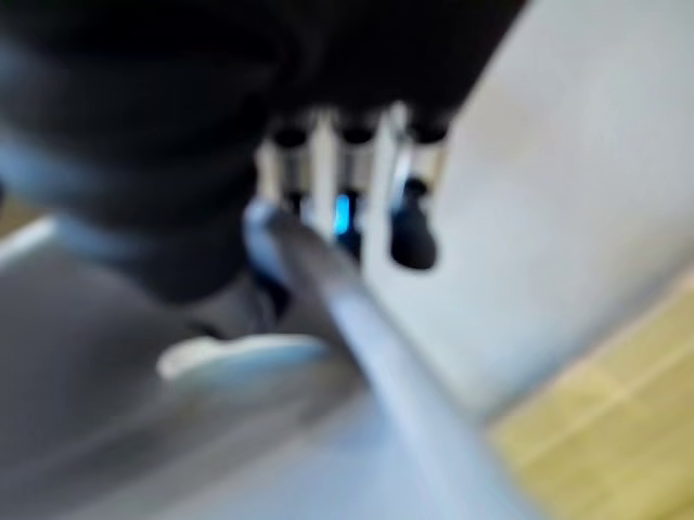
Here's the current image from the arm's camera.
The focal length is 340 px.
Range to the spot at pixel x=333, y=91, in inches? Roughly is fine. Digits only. 3
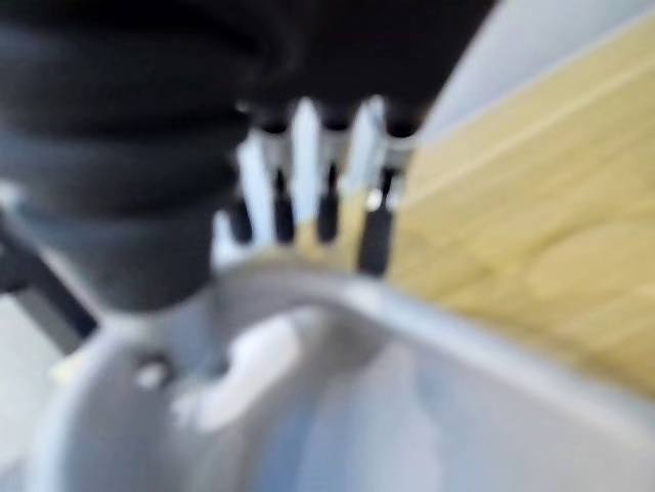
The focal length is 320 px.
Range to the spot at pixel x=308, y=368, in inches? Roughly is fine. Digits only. 7
